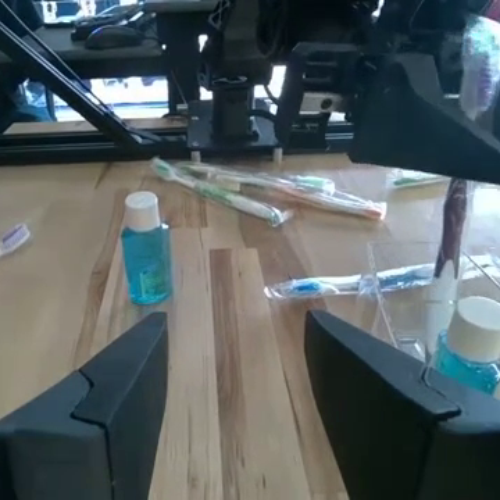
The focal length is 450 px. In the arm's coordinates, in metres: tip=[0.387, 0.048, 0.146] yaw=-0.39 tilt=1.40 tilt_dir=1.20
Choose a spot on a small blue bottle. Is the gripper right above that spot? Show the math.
Small blue bottle: at (470, 346)
Going straight down, the gripper lands: below the image
Gap right in the image ≈ 0.100 m
Gap up in the image ≈ 0.061 m
Image right, in the arm's axes = (cos(yaw), sin(yaw)) = (cos(-0.39), sin(-0.39)) = (0.925, -0.380)
Image up, in the arm's axes = (-sin(yaw), cos(yaw)) = (0.380, 0.925)
Move = gap right · image right + gap up · image up = 0.100 · (0.925, -0.380) + 0.061 · (0.380, 0.925) = (0.116, 0.018) m
Goal = tip + move = (0.387, 0.048) + (0.116, 0.018) = (0.503, 0.066) m
Length of the move = √(0.116² + 0.018²) = 0.117 m
Lined up (within 0.02 m)? 0.117 ≥ 0.02, so no
